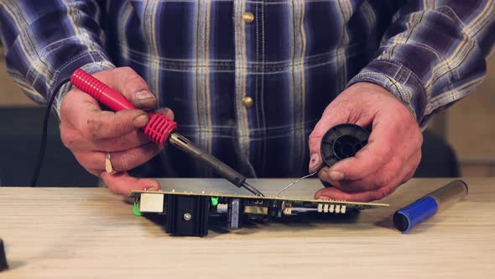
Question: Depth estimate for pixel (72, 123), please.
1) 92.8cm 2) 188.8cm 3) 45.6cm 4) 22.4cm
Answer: 1) 92.8cm

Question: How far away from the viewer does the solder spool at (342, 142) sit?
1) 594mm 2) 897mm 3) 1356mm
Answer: 2) 897mm

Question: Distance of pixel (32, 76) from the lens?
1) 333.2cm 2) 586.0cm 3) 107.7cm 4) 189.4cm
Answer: 3) 107.7cm

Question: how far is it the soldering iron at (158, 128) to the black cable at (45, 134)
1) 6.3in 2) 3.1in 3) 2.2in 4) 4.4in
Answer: 1) 6.3in

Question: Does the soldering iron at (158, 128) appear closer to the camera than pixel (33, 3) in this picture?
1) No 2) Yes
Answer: 2) Yes

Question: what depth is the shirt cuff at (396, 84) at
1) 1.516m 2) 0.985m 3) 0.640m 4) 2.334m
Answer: 2) 0.985m

